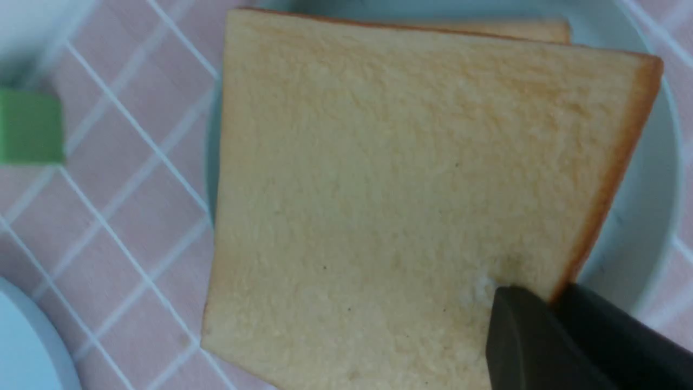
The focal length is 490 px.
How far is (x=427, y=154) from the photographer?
10.9cm

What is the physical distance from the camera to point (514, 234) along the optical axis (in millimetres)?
105

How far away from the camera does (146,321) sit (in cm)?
25.5

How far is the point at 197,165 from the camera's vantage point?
24.4 centimetres

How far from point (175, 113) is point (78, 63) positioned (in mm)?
63

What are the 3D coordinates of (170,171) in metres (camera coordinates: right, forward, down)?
(-0.091, 0.248, -0.015)

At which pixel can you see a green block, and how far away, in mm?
[30,126], 239 mm

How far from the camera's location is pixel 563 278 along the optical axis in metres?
0.103

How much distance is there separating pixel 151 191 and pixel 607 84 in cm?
21.9

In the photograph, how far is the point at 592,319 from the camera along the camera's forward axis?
0.099 meters

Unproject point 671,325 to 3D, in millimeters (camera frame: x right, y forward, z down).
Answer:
(128, 195, 50)

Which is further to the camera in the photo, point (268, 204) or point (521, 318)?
point (268, 204)

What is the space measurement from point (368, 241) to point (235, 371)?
0.156 m

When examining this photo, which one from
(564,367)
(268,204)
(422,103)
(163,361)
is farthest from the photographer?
(163,361)

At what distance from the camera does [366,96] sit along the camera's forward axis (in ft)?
0.367

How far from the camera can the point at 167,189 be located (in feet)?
0.815

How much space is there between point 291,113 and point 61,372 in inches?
8.86

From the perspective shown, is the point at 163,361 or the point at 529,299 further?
the point at 163,361
